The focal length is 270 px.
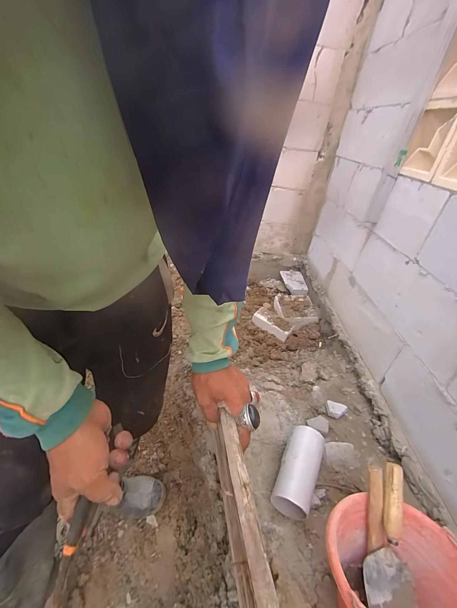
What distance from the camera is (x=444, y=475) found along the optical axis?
2.088 feet

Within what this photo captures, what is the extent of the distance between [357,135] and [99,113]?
1369 mm

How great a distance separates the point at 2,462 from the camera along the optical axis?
422 millimetres

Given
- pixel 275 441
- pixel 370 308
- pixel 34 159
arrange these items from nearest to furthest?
pixel 34 159 → pixel 275 441 → pixel 370 308

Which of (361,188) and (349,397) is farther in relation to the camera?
(361,188)

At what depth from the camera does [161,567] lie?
27.12 inches

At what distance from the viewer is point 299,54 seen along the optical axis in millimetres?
195

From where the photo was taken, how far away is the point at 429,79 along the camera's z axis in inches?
30.42

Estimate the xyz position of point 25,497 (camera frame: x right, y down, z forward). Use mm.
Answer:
(-353, 338, 468)

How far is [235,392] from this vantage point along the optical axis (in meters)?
0.417

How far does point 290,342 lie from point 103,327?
3.414ft

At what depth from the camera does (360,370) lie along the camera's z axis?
99.6 centimetres

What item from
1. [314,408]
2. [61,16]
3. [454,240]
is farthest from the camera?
[314,408]

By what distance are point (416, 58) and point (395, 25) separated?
30.8cm

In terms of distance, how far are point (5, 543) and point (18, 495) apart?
0.111m

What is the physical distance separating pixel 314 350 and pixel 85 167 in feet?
4.221

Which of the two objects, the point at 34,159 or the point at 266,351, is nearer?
the point at 34,159

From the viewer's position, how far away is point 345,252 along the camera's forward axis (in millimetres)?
1211

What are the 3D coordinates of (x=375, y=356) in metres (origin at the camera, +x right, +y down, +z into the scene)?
(0.514, 0.182, 0.940)

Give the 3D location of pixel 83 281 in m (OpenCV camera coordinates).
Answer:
(-0.171, -0.027, 0.318)

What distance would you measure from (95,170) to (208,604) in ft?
2.503

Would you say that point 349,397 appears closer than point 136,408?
No

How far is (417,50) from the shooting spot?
0.838 meters
